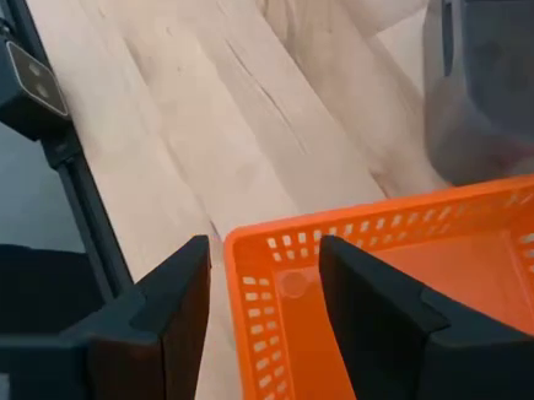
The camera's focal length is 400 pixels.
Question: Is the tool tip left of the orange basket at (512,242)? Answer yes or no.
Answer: yes

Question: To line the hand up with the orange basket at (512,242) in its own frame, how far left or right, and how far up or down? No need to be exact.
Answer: right 13cm and down 4cm

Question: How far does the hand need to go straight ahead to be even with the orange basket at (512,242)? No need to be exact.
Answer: 8cm

